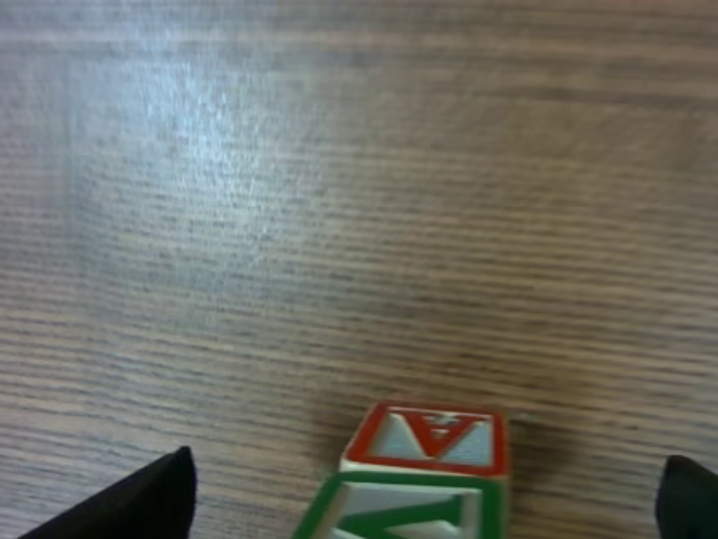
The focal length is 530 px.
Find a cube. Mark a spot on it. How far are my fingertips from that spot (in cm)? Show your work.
Where the fingertips would meet: at (424, 481), depth ~ 9.5 cm
Cube: at (392, 526), depth ~ 8.3 cm
Forward = object depth - fingertip depth = 8.3 - 9.5 = -1.2 cm
Right of the fingertips ~ -0.5 cm
Down from the fingertips ~ 0.3 cm
Distance = sqrt(forward**2 + right**2 + down**2) = sqrt((-1.2)**2 + (-0.5)**2 + 0.3**2) = 1.3 cm
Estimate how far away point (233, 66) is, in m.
0.115
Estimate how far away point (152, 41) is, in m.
0.117
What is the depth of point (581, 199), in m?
0.110
